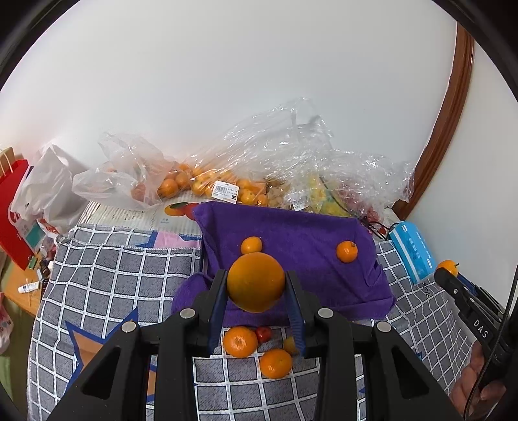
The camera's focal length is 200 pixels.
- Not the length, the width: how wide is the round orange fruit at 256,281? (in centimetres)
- 3.1 centimetres.
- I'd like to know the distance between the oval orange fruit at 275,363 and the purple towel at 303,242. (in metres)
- 0.235 metres.
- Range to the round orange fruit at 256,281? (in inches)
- 3.9 inches.
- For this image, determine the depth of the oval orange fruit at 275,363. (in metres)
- 0.194 metres.
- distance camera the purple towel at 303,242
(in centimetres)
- 37.8 centimetres.
